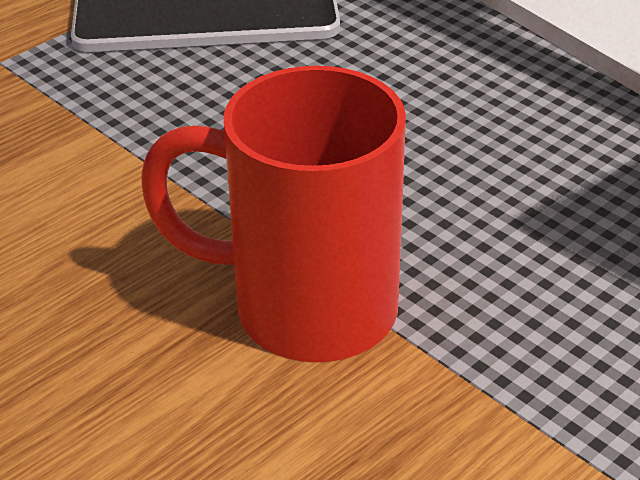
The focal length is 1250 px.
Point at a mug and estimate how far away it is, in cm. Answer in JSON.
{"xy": [302, 217], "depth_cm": 44.3}
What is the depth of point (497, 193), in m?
0.57
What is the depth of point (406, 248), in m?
0.54
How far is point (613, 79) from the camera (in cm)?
63.9
